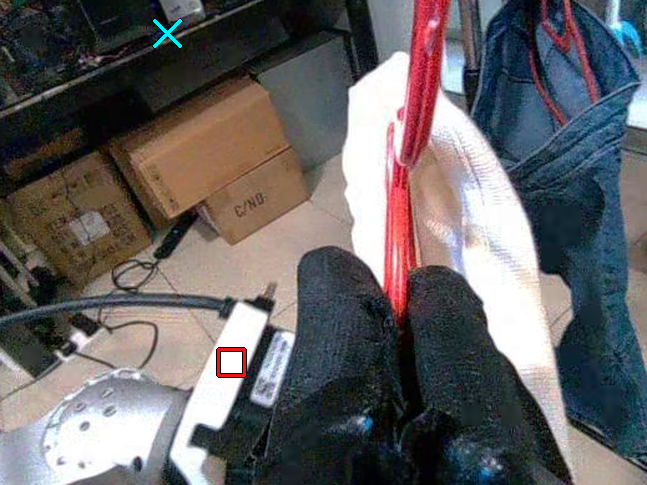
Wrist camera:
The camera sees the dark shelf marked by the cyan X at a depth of 134.9 centimeters.
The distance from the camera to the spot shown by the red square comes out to 19.4 centimeters.
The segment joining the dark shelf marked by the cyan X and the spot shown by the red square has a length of 136.4 centimeters.
